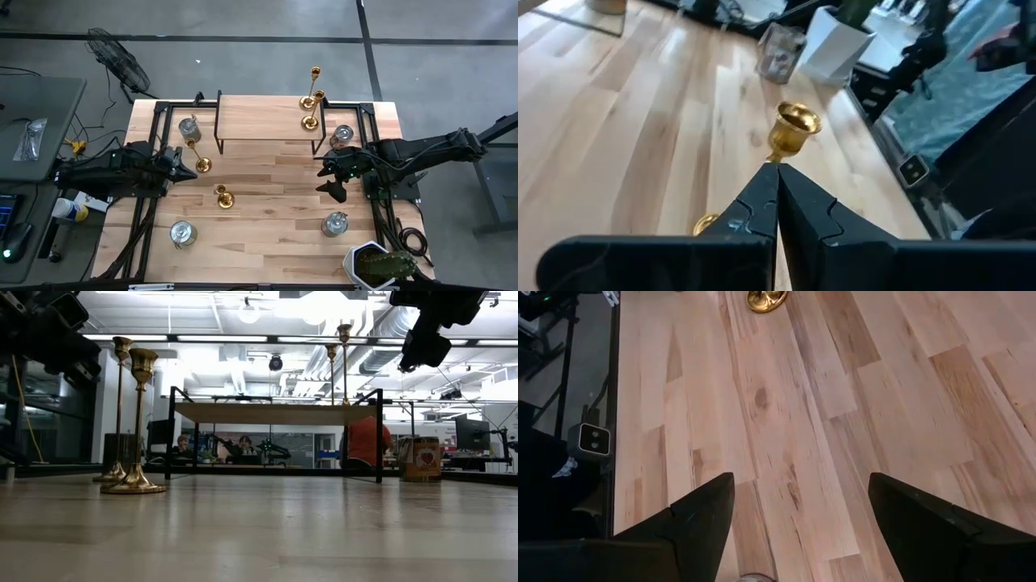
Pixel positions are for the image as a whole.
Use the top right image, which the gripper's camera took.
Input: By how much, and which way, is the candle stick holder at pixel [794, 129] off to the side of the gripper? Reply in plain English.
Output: Approximately 0.7 inches right.
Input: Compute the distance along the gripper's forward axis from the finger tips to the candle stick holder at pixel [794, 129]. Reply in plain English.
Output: Estimated 3.2 inches.
